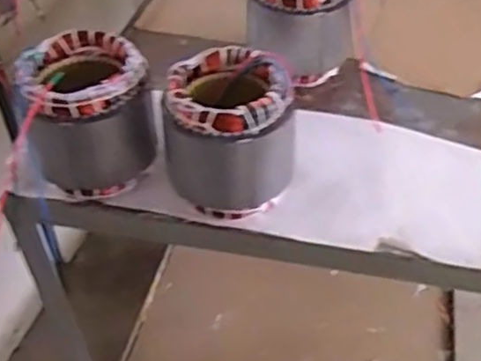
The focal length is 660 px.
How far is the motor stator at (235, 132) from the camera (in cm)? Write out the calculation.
Endpoints: (228, 46), (228, 219)
Actual size ≈ 20.8 cm
Apparent size = 219 − 46 = 173 px
Distance = focal length × actual size / apparent size = 660 × 20.8 / 173 = 79.4 cm
